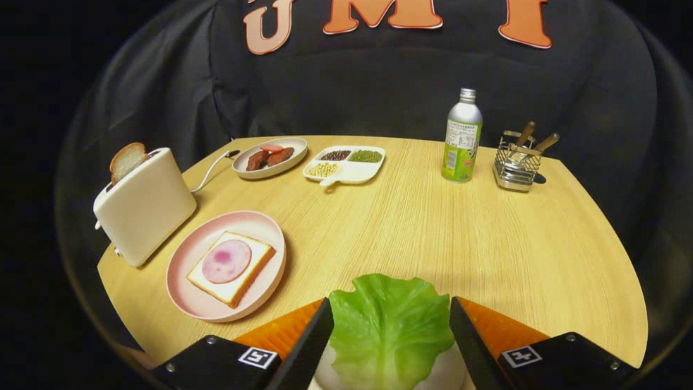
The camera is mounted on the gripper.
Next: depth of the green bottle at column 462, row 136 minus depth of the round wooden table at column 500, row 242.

Roughly 7.4 cm

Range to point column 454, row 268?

Roughly 23.9 cm

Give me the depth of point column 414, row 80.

Roughly 56.5 cm

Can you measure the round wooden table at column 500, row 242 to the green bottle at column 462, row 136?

Roughly 20.0 cm

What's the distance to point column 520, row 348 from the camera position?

Roughly 4.9 cm

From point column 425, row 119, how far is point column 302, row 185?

Roughly 42.8 cm

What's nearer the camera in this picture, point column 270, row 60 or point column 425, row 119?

Point column 425, row 119

